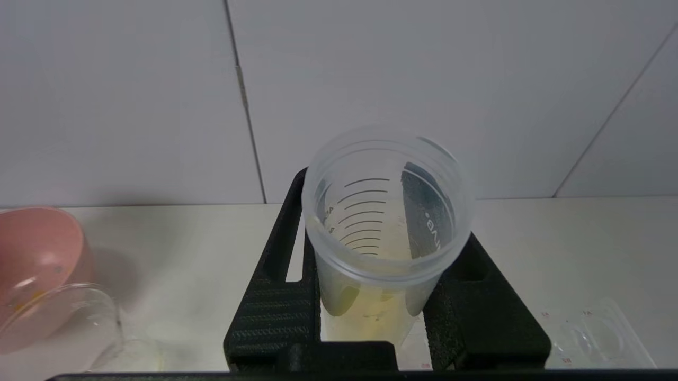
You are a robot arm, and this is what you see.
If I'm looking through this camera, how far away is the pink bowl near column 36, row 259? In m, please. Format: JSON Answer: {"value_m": 0.377}
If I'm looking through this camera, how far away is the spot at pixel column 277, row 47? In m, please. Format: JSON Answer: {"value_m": 0.309}
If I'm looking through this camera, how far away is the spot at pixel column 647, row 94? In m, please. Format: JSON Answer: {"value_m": 0.358}
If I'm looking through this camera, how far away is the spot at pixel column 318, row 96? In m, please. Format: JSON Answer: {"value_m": 0.346}
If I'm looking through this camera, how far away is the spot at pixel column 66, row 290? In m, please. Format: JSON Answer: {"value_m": 0.326}
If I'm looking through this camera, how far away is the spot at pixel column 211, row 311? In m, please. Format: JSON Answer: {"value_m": 0.362}
